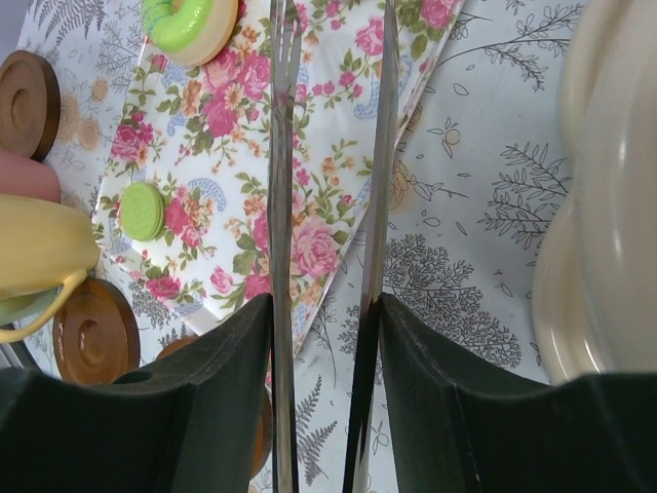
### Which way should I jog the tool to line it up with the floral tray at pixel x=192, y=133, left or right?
left

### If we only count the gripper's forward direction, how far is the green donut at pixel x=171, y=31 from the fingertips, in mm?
184 mm

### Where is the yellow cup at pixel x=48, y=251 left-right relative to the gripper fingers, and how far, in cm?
left by 21.3 cm

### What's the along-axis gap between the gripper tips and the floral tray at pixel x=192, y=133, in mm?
166 mm

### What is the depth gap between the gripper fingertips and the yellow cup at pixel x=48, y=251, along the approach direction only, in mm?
113 mm

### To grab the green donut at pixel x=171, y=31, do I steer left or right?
left

